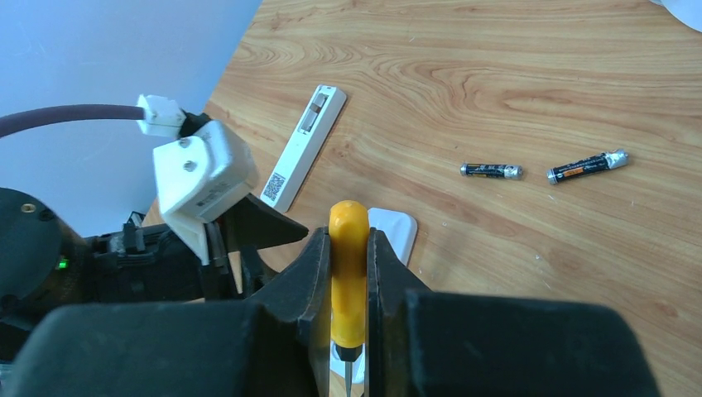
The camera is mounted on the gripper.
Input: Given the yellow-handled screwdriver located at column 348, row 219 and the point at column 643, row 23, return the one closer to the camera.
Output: yellow-handled screwdriver located at column 348, row 219
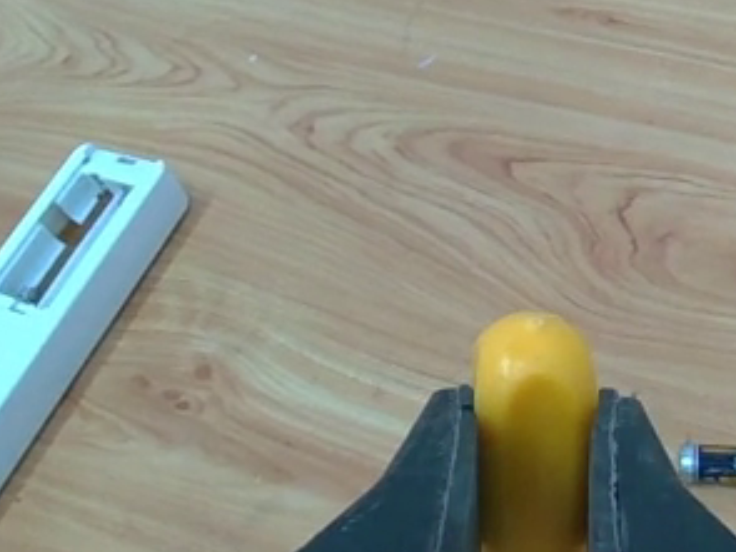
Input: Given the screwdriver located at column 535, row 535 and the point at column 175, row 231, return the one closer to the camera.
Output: screwdriver located at column 535, row 535
